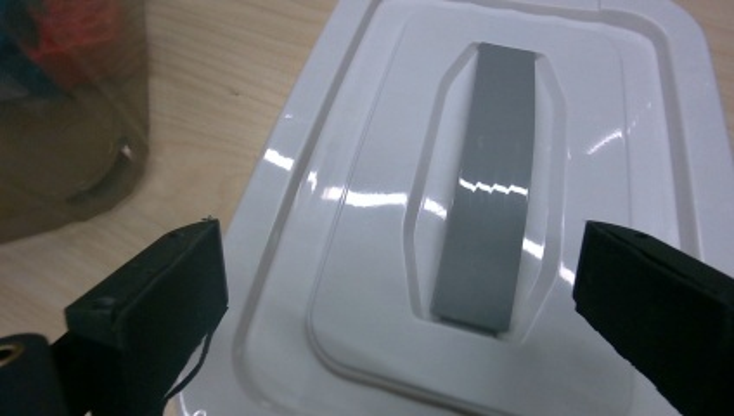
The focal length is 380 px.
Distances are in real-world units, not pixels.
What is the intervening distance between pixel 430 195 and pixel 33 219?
155 mm

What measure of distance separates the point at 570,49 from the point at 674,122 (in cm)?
5.4

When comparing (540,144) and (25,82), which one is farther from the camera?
(25,82)

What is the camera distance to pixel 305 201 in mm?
139

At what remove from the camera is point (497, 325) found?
0.11 meters

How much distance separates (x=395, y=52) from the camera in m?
0.17

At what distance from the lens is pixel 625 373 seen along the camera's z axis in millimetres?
111

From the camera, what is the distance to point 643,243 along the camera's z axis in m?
0.07

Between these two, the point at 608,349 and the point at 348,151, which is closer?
the point at 608,349

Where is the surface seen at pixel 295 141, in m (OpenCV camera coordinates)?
(-0.028, -0.026, 0.149)

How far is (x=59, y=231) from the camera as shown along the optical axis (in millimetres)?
146

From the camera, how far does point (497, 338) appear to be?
11.5cm

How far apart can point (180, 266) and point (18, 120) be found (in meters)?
0.17

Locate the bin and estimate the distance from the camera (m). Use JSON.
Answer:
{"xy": [70, 122], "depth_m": 0.167}

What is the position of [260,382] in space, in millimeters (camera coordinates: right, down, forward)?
(-32, 52, 112)

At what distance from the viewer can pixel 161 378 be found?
6.5 cm

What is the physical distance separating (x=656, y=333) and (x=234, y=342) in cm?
10.7

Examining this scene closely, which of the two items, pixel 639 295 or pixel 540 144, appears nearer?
pixel 639 295

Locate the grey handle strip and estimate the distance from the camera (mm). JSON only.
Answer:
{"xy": [497, 182], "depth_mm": 134}
